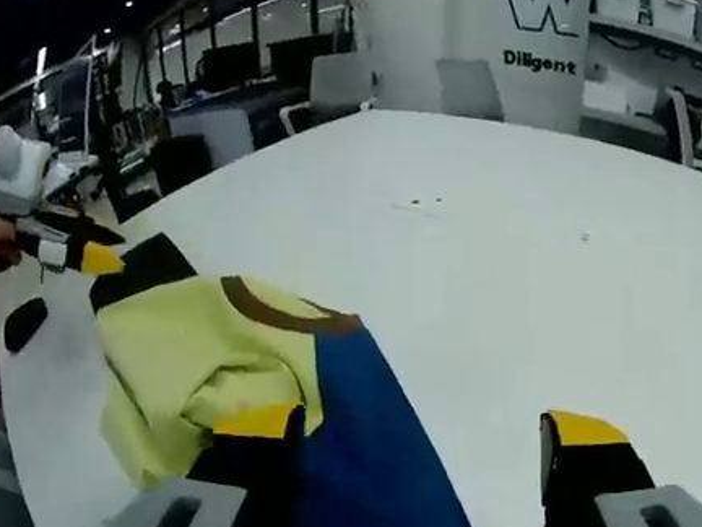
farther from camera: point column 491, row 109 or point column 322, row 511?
point column 491, row 109
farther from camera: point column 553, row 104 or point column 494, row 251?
point column 553, row 104
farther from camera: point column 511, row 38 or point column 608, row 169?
point column 511, row 38
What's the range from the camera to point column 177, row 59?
4.38 meters
